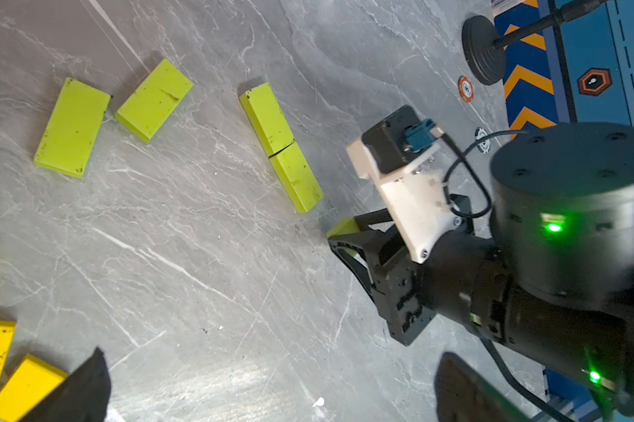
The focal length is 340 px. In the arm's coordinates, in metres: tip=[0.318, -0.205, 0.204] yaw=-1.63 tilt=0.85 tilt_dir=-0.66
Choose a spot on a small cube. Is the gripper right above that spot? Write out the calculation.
Small cube: at (34, 379)
Spot straight below the gripper: (139, 301)
Gap right in the picture ≈ -0.059 m
Gap up in the picture ≈ -0.037 m
Picture right, in the arm's axes = (cos(yaw), sin(yaw)) = (cos(-1.63), sin(-1.63)) = (-0.059, -0.998)
Picture up, in the arm's axes = (-sin(yaw), cos(yaw)) = (0.998, -0.059)
Move = gap right · picture right + gap up · picture up = -0.059 · (-0.059, -0.998) + (-0.037) · (0.998, -0.059) = (-0.033, 0.061) m
Target = tip + move = (0.318, -0.205) + (-0.033, 0.061) = (0.285, -0.144) m
Length of the move = √((-0.033)² + 0.061²) = 0.069 m
Lined up (within 0.02 m)? 0.069 ≥ 0.02, so no
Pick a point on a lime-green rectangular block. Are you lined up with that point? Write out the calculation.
Lime-green rectangular block: at (258, 101)
Spot straight below the gripper: (139, 301)
Gap right in the picture ≈ 0.088 m
Gap up in the picture ≈ 0.164 m
Picture right, in the arm's axes = (cos(yaw), sin(yaw)) = (cos(-1.63), sin(-1.63)) = (-0.059, -0.998)
Picture up, in the arm's axes = (-sin(yaw), cos(yaw)) = (0.998, -0.059)
Move = gap right · picture right + gap up · picture up = 0.088 · (-0.059, -0.998) + 0.164 · (0.998, -0.059) = (0.158, -0.098) m
Target = tip + move = (0.318, -0.205) + (0.158, -0.098) = (0.476, -0.303) m
Length of the move = √(0.158² + (-0.098)²) = 0.186 m
Lined up (within 0.02 m)? 0.186 ≥ 0.02, so no
